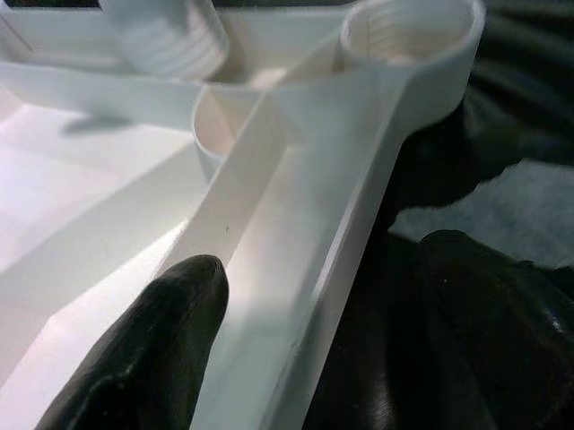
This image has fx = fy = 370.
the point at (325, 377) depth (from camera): 12.1 centimeters
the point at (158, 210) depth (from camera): 16.6 centimeters
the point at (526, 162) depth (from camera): 14.8 centimeters
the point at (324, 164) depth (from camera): 15.6 centimeters
